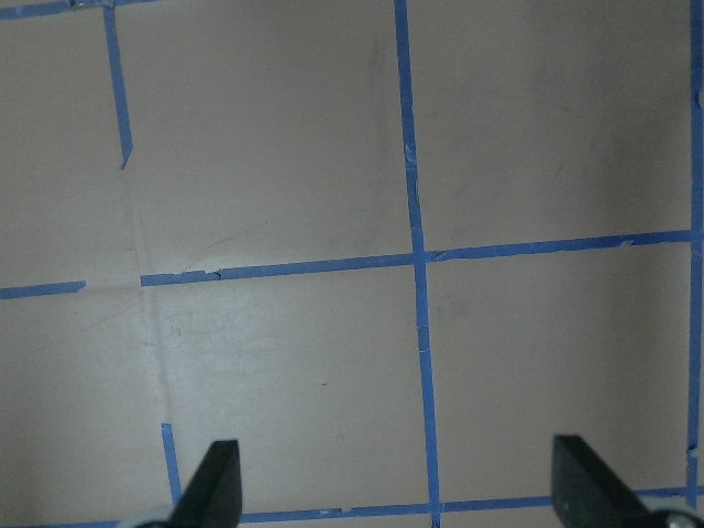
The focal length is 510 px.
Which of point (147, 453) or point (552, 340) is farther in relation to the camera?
point (147, 453)

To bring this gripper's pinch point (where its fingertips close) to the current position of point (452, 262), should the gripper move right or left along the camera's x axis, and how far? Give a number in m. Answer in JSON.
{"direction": "right", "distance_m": 0.075}

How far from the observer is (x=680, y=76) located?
415 mm

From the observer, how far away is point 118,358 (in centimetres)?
47.6

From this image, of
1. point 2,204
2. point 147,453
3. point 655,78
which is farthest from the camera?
point 147,453

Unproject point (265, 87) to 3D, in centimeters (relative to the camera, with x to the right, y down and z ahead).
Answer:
(-7.3, -14.9, 42.9)

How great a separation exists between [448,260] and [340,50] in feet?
0.652

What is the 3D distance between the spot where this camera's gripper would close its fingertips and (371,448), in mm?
342

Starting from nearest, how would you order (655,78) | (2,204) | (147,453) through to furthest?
1. (655,78)
2. (2,204)
3. (147,453)

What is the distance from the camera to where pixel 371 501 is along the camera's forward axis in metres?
0.492

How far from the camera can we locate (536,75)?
41.9 cm

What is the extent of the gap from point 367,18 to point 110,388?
405 millimetres

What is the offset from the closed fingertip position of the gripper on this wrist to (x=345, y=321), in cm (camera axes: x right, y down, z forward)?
(-1.9, -0.7, 30.2)

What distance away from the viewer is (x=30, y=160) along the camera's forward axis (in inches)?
17.59

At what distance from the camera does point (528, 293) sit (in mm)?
451

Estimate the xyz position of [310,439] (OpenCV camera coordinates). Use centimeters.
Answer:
(-4.0, 16.5, 48.3)

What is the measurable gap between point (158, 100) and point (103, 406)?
288mm

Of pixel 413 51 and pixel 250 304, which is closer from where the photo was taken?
pixel 413 51

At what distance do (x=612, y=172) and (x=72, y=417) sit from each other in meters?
0.541

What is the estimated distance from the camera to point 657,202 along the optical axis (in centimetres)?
43.3

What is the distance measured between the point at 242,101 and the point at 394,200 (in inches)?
6.04

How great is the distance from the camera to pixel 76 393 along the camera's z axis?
484 millimetres

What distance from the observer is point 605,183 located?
432mm

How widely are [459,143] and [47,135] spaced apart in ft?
1.165

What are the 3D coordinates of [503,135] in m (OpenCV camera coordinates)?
(0.126, -0.109, 0.428)

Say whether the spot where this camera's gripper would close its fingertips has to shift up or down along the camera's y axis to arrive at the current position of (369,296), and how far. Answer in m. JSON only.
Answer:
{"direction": "up", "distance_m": 0.030}

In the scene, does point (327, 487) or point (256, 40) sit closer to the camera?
point (256, 40)
